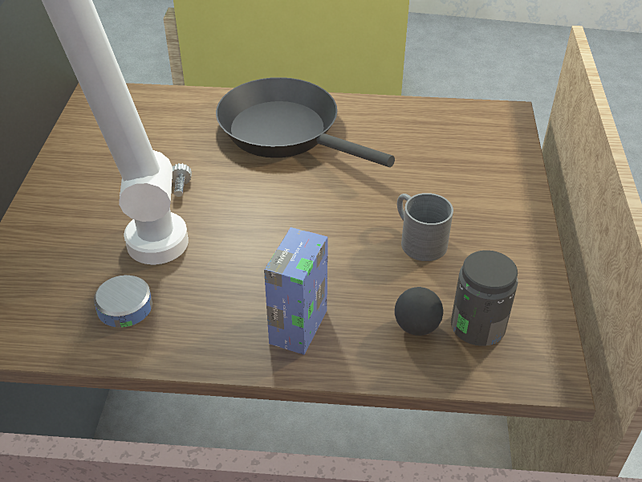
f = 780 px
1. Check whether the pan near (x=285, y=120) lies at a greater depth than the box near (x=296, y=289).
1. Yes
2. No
1.
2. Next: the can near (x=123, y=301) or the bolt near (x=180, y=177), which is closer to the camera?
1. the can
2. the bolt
1.
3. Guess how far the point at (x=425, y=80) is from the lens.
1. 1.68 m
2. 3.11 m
2.
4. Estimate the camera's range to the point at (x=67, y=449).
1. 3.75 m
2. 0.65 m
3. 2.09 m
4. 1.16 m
2.
